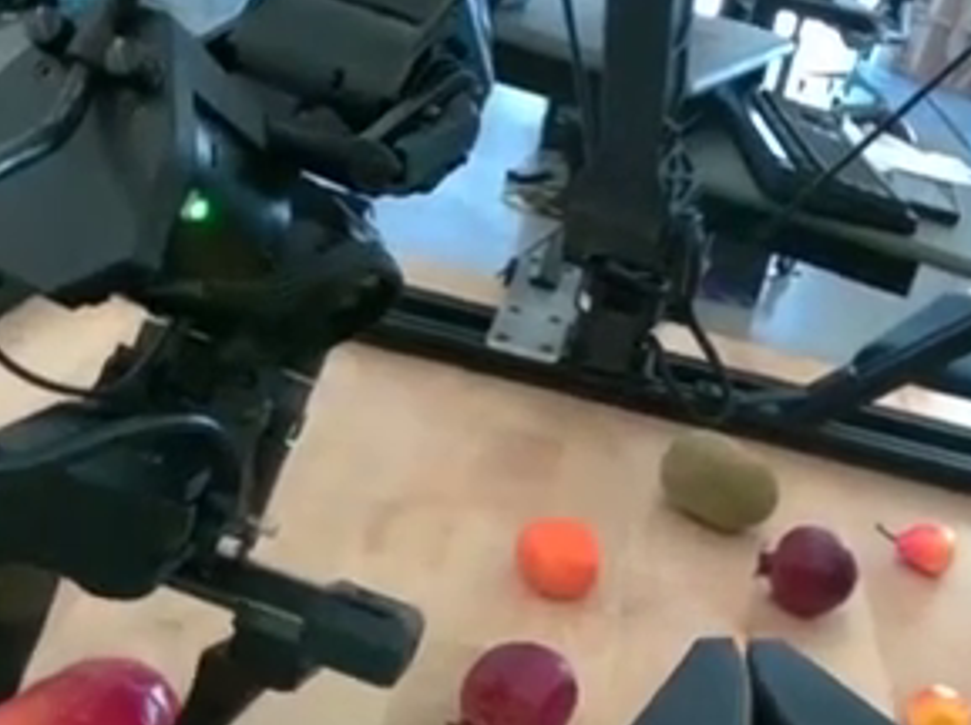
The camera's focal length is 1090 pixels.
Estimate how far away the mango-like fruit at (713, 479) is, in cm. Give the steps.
Actual span: about 7.1 cm
Edges: (665, 453), (771, 512)
Span in the image = sqrt((771 - 665)^2 + (512 - 453)^2) = 121 px
Depth = focal length * actual span / span in the image = 1090 * 7.1 / 121 = 64.0 cm
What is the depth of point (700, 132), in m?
1.209
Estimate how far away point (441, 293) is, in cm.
79.2
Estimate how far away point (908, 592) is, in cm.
64.4
